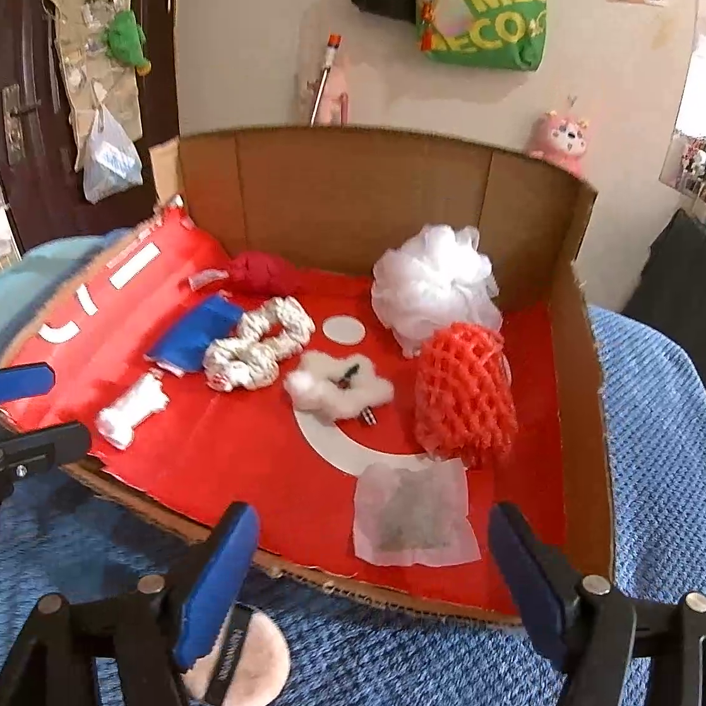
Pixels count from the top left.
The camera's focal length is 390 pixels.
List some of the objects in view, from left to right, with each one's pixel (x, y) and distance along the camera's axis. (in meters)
blue packet: [181, 350]; 0.244 m
white scrunchie: [247, 360]; 0.234 m
white fluffy hair clip: [326, 386]; 0.219 m
cardboard box: [333, 199]; 0.284 m
pink plush toy: [333, 107]; 0.902 m
round powder puff: [341, 329]; 0.286 m
white tea bag: [403, 517]; 0.184 m
pink plush toy: [556, 139]; 0.776 m

